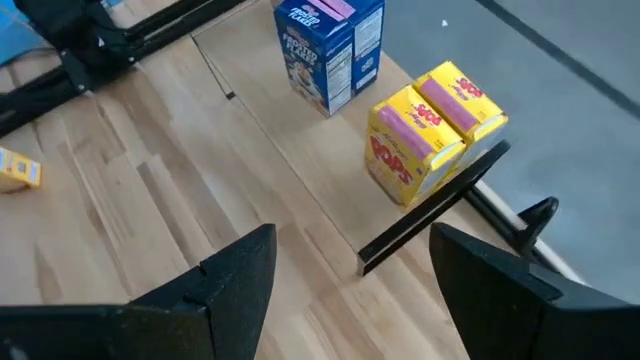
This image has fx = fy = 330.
Suppose two grippers wait at opposite side edges of the image. Which one, left or right, has the shorter reach to the carton @ (456, 98)?
right
After a pan to centre the carton @ (456, 98) that stops halfway, on which side of centre does the carton @ (456, 98) remain, right or left?
right
